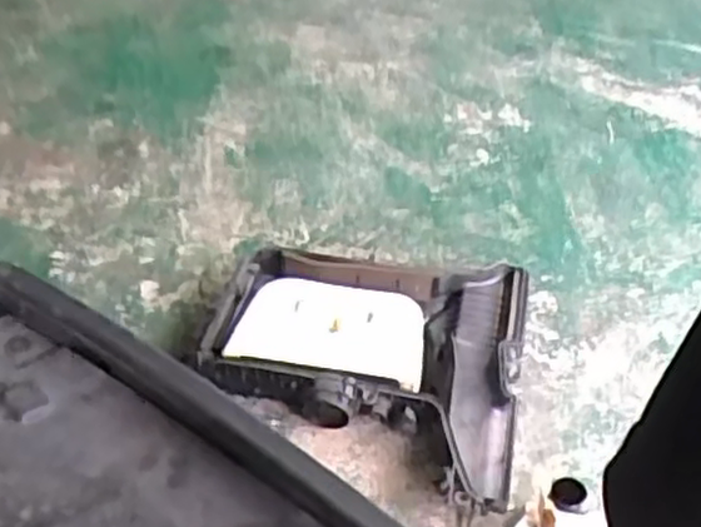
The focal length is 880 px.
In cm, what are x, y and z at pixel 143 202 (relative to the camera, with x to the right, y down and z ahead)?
(-52.2, -15.0, 228.2)

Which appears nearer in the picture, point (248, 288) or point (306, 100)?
point (248, 288)

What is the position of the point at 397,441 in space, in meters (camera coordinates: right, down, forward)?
(0.089, 0.337, 1.645)

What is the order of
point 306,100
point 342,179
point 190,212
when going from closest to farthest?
point 190,212
point 342,179
point 306,100

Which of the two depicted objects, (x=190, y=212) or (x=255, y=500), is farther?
(x=190, y=212)

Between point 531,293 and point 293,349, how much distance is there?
642mm

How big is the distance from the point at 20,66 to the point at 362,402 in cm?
162.0

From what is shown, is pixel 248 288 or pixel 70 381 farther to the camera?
pixel 248 288

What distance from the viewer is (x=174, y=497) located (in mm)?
509

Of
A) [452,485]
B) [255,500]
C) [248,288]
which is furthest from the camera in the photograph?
[248,288]

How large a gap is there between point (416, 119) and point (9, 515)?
231.3cm

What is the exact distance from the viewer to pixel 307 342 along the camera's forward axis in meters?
1.72

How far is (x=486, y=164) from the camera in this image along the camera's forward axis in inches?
100.65

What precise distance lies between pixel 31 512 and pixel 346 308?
4.407 ft

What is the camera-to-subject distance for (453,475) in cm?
153.3

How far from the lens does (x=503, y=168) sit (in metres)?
2.53

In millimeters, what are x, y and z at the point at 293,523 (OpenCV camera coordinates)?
(-33, 149, 494)

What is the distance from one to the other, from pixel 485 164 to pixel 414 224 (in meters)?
0.39

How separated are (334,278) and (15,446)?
1396mm

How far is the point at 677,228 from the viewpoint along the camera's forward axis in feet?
7.55

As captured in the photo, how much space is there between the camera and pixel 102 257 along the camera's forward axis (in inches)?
80.32

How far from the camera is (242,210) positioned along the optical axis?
218.8cm

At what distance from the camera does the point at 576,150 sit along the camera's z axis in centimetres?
263.0
